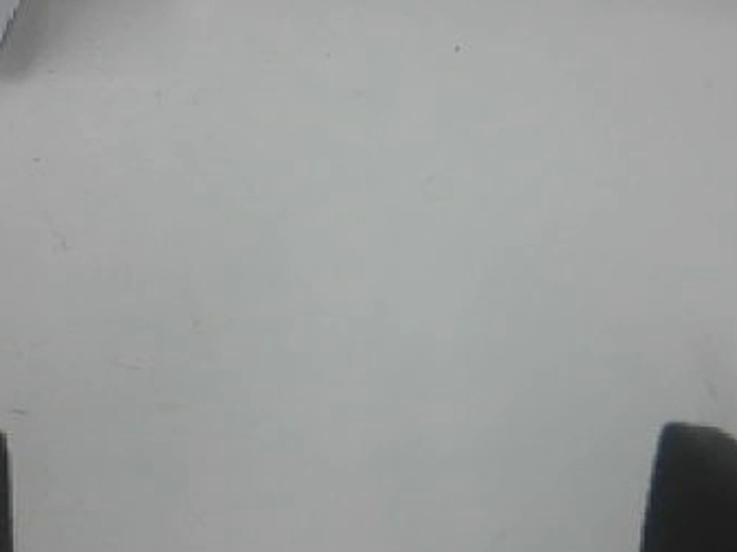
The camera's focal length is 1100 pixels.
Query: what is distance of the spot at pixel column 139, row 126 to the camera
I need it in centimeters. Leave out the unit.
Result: 50.6
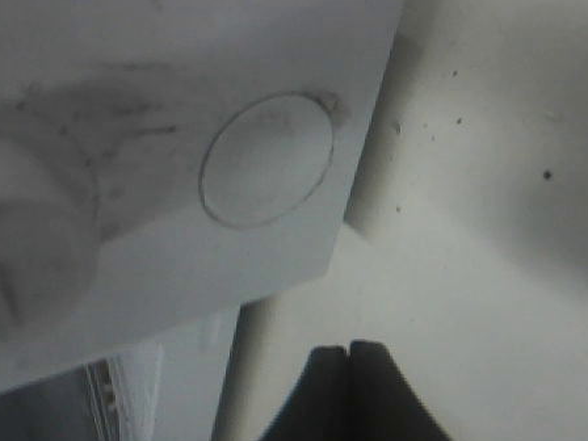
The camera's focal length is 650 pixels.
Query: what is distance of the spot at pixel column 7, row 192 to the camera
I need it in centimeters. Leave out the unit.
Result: 9.6
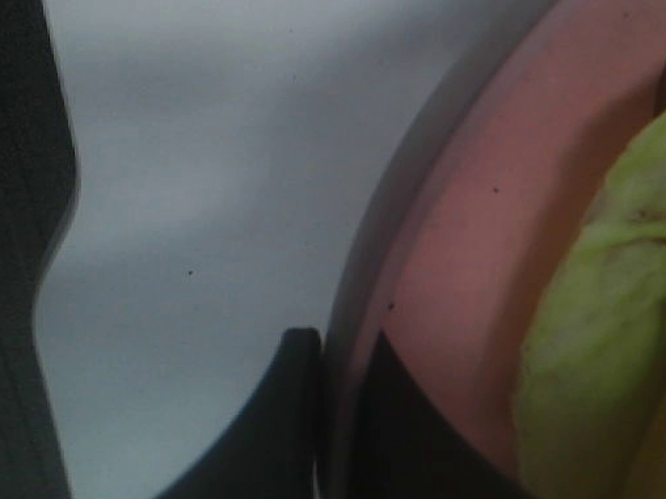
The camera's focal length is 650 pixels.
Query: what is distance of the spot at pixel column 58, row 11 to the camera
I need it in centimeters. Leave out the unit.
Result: 18.6
